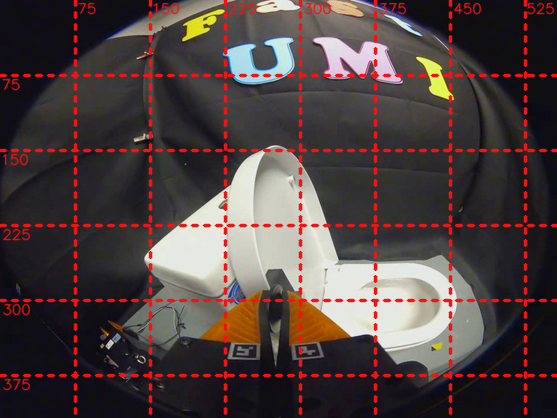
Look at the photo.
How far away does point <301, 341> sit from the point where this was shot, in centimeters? 7.2
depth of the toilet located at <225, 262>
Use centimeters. 18.1
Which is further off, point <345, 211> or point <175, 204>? point <175, 204>
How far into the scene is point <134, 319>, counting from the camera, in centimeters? 71.4
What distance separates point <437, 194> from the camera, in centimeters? 70.5
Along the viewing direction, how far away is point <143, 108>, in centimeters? 72.9
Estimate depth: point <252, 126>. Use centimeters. 73.8
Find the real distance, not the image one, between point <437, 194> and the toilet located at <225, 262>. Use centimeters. 101.3
